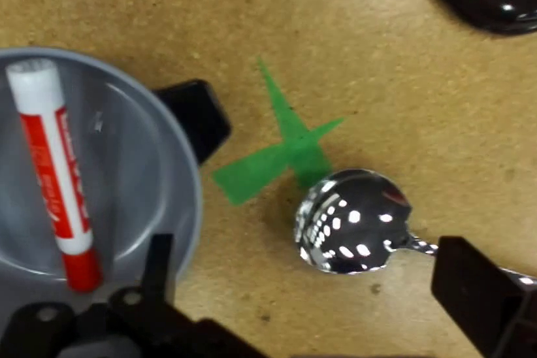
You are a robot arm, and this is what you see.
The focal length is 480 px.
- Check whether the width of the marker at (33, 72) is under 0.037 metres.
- Yes.
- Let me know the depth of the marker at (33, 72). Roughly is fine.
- 17 centimetres.
